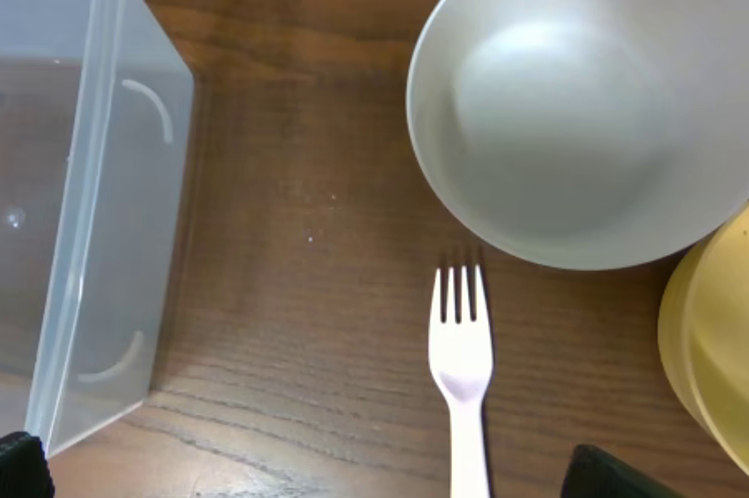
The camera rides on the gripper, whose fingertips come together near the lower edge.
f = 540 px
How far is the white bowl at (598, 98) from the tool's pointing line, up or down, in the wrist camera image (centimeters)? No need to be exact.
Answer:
Up by 5 cm
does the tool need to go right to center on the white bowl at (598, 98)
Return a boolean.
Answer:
True
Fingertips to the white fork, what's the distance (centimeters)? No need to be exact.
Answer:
15 cm
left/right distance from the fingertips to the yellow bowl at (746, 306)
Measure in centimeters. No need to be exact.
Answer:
Right by 17 cm
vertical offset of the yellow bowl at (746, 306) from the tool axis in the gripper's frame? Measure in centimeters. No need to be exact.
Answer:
Down by 2 cm
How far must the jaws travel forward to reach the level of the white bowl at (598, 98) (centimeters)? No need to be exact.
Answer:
16 cm
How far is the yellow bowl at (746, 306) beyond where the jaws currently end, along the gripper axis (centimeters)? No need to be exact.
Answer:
12 cm
